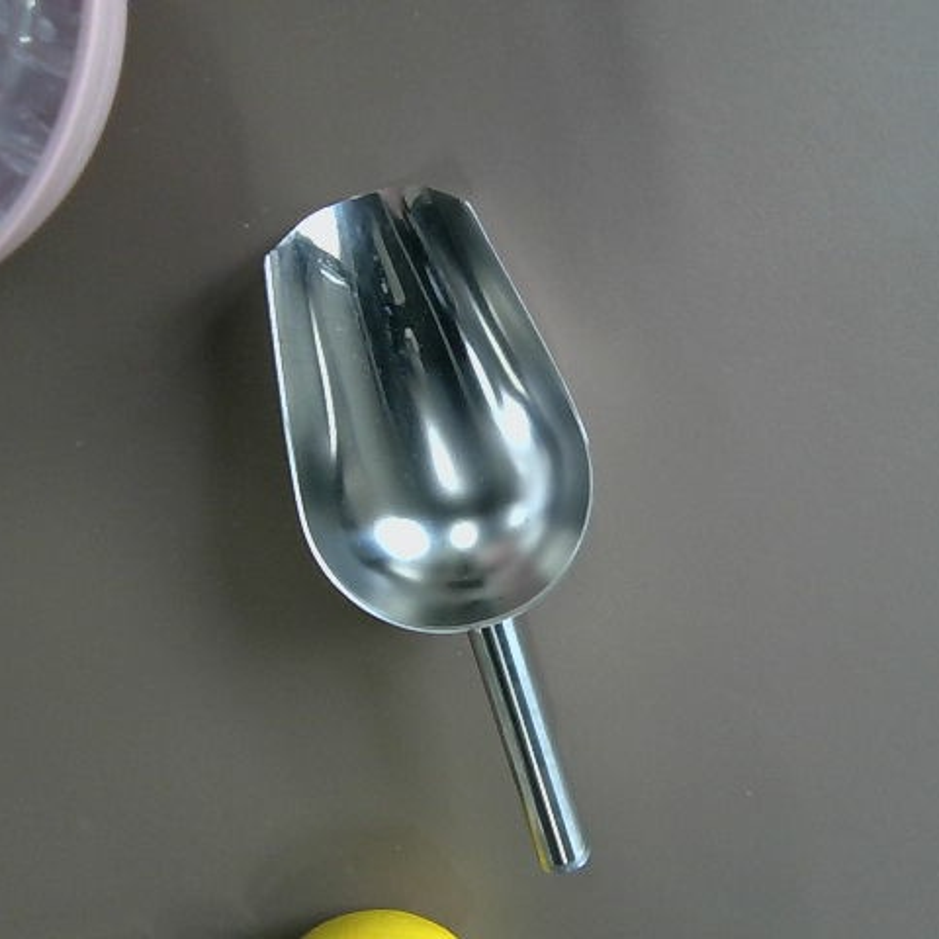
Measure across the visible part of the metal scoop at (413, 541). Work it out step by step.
True size ≈ 9.0 cm
Edges: (317, 559), (588, 510)
Size in the image = √((588 − 317)² + (559 − 510)²) = 275 px
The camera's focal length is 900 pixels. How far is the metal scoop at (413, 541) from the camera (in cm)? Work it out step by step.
Depth = focal length × true size / size in the image = 900 × 9.0 / 275 = 29.5 cm
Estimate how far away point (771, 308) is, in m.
0.327
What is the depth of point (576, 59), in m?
0.301
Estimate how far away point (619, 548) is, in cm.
34.7
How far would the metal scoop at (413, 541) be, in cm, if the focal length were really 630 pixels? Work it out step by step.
Depth = focal length × true size / size in the image = 630 × 9.0 / 275 = 20.6 cm
